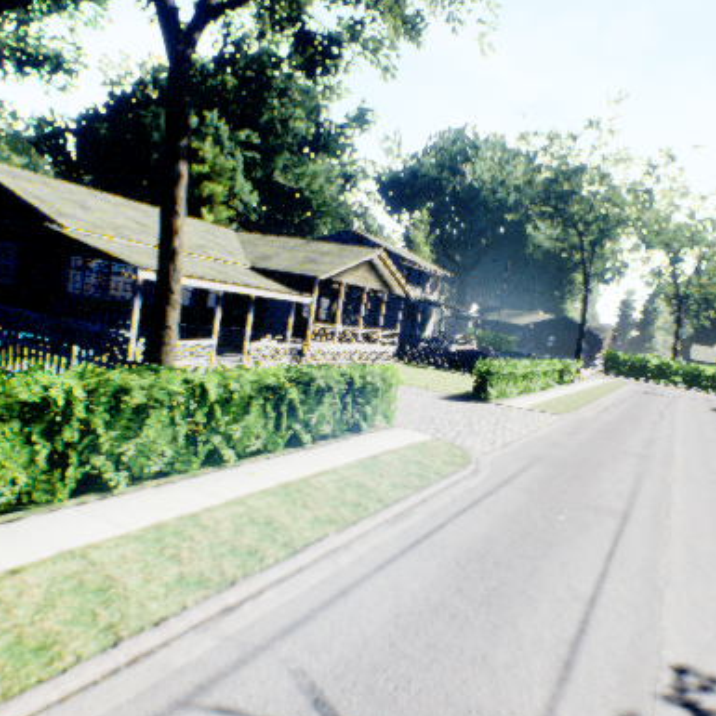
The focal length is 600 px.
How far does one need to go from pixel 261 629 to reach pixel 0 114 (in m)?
93.7

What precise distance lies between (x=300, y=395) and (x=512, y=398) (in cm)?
1774

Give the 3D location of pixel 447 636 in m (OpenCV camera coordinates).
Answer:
(1.01, 3.08, 6.43)

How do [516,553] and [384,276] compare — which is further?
[384,276]

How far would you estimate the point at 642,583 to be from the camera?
8.38m

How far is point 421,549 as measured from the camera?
8.82m

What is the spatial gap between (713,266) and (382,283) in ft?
185

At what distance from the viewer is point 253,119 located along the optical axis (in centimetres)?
6579

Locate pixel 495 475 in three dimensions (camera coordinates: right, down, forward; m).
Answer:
(3.30, 2.78, 13.70)

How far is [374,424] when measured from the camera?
17795mm

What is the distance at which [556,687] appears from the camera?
5.66 meters

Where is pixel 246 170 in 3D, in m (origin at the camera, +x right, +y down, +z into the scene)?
(-10.90, -19.19, 63.83)

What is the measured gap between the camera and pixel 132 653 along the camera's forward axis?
5615 mm

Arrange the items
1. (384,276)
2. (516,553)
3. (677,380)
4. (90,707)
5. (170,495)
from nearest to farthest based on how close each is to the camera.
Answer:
(90,707), (516,553), (170,495), (384,276), (677,380)

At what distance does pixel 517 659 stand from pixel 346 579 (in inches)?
94.7

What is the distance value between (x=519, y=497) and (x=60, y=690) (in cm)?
913

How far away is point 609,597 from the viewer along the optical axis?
7766 mm

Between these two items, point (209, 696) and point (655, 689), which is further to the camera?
point (655, 689)

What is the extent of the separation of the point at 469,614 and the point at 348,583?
1.56 m

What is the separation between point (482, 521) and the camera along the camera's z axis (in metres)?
10.4

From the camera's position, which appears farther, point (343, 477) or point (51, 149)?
point (51, 149)

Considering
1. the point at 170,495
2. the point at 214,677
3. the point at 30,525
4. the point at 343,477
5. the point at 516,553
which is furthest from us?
the point at 343,477

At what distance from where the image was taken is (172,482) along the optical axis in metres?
10.2
